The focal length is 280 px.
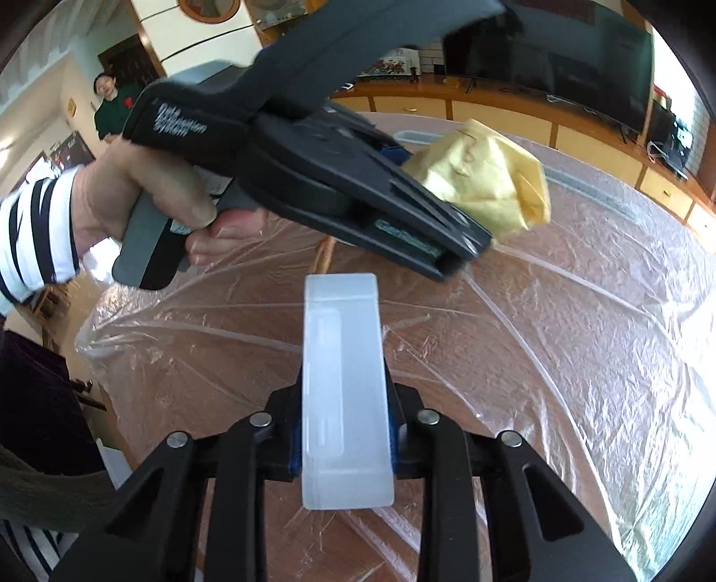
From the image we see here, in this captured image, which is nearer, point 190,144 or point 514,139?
point 190,144

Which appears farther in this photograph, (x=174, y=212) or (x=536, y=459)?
(x=174, y=212)

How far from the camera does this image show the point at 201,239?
12.2 cm

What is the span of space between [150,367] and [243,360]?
0.306ft

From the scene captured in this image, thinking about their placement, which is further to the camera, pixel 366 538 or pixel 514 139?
pixel 514 139

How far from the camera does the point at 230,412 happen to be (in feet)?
0.466

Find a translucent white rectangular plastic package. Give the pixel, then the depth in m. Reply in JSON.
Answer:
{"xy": [343, 381], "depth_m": 0.084}

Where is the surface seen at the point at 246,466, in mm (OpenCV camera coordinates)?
(-24, 40, 56)

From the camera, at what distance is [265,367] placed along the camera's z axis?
0.153 meters

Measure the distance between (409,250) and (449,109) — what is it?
1.535m

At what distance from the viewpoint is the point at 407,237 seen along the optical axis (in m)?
0.093

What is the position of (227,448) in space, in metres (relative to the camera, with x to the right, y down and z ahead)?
(-0.031, 0.038, 0.061)

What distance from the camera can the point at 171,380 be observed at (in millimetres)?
163

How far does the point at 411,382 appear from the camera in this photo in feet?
0.427

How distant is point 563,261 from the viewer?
0.141 m

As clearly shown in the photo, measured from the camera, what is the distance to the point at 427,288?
15.6 centimetres

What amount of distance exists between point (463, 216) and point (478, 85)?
5.591 feet

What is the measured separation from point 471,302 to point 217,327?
0.541ft
